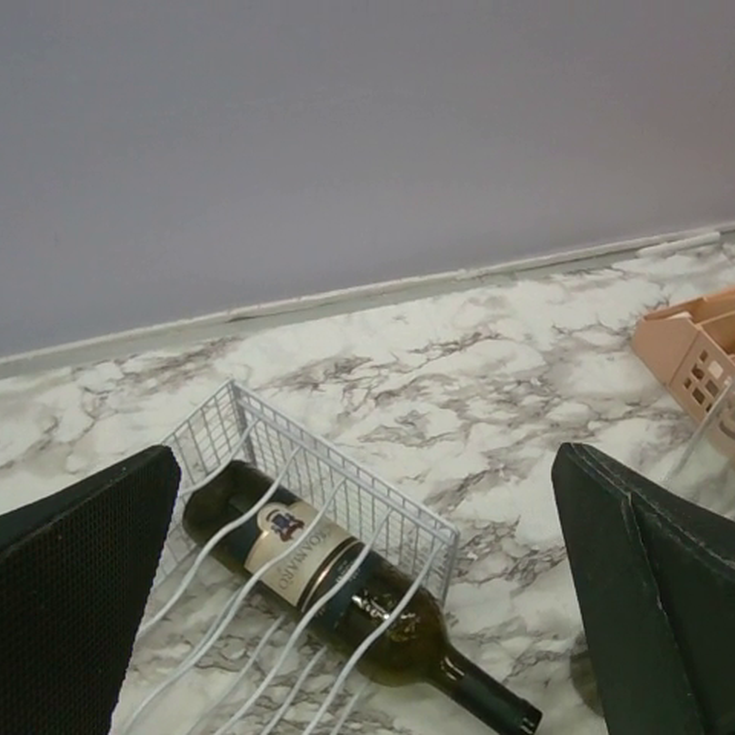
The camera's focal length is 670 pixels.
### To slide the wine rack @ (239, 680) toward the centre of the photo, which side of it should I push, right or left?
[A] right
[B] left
[B] left

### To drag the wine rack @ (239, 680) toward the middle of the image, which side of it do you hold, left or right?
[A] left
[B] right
[B] right

